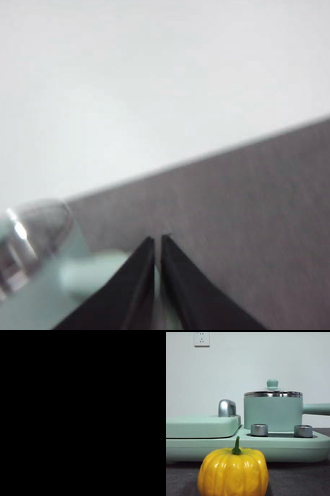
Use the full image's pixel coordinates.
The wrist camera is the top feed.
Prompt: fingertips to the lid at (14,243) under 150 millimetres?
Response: no

